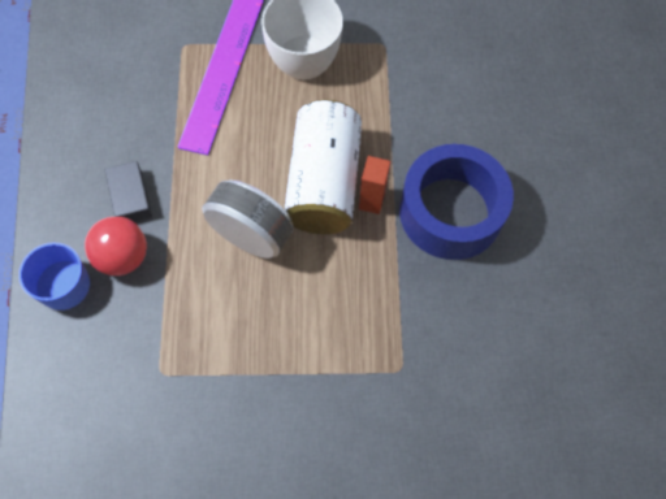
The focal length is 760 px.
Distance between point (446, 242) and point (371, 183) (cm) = 9.1 cm
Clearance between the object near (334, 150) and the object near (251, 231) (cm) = 0.5 cm
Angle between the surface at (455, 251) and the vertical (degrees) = 0 degrees
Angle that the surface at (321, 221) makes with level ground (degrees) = 90 degrees
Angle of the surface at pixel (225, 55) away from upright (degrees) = 90 degrees
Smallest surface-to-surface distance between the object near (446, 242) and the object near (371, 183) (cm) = 1.7 cm
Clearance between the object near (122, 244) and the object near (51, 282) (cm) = 0.7 cm
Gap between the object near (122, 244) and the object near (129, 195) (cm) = 0.7 cm
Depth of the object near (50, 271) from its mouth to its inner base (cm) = 3.7 cm
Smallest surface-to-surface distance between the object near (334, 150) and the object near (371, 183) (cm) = 0.6 cm
